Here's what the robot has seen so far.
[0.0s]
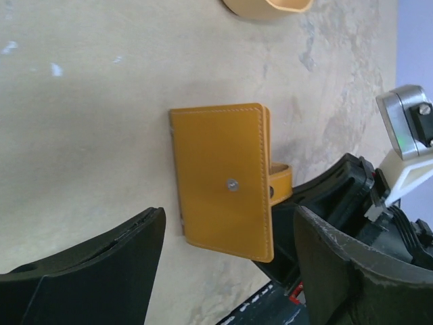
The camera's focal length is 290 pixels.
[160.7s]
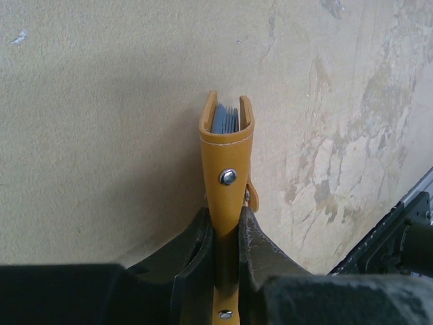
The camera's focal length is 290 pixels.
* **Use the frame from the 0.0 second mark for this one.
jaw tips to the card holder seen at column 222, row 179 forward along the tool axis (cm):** 4.6
